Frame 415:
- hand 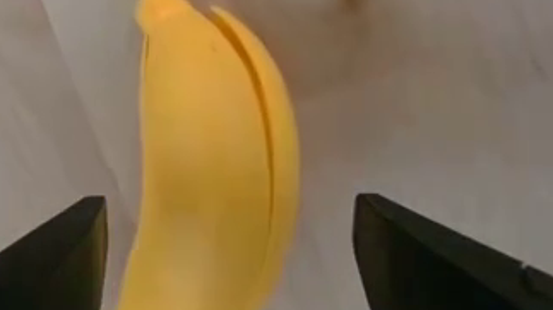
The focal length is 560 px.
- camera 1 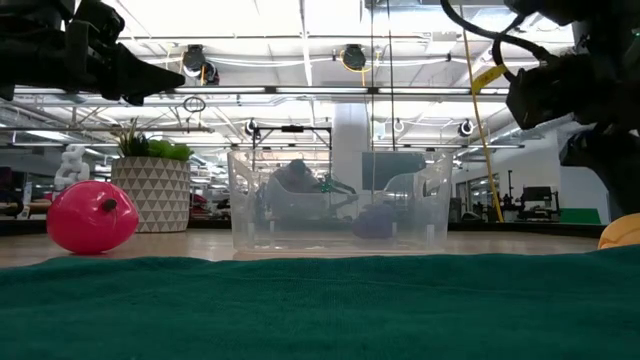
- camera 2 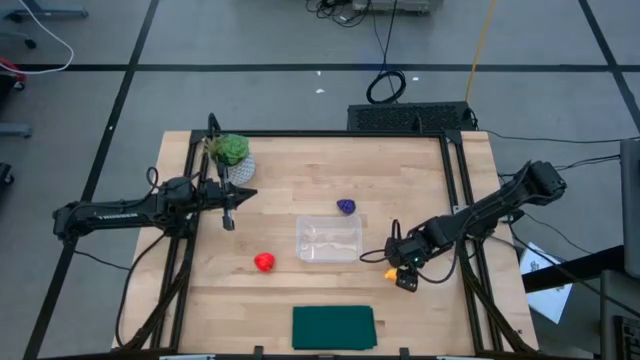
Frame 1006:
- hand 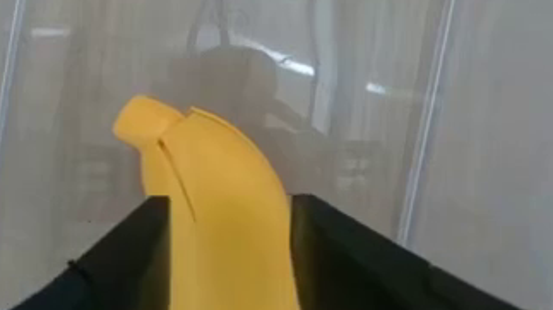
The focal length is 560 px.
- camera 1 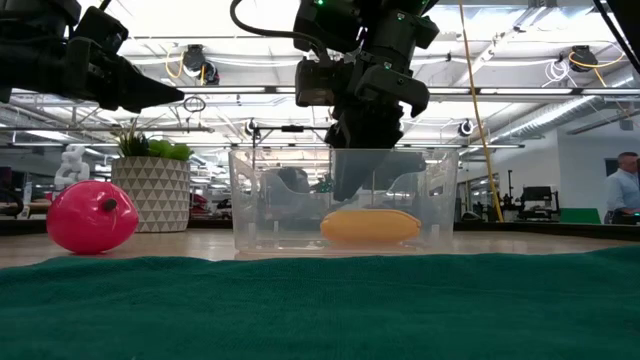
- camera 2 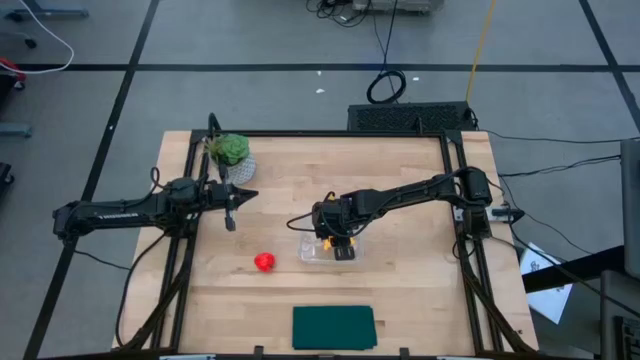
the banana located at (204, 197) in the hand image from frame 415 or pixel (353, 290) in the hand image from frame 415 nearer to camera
Looking at the banana located at (204, 197) in the hand image from frame 415 and pixel (353, 290) in the hand image from frame 415, what sits nearer the lens is the banana located at (204, 197) in the hand image from frame 415.

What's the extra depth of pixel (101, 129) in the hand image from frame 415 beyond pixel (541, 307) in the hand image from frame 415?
Relative to pixel (541, 307) in the hand image from frame 415, pixel (101, 129) in the hand image from frame 415 is further back by 0.077m.

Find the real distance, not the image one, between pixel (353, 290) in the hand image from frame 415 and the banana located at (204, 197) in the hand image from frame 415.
distance from pixel (353, 290) in the hand image from frame 415 to the banana located at (204, 197) in the hand image from frame 415 is roughly 0.053m

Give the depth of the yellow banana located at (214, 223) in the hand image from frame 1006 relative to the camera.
The yellow banana located at (214, 223) in the hand image from frame 1006 is at a depth of 0.125m.

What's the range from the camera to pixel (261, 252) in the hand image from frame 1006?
Measured from the camera, pixel (261, 252) in the hand image from frame 1006 is 0.126m away.

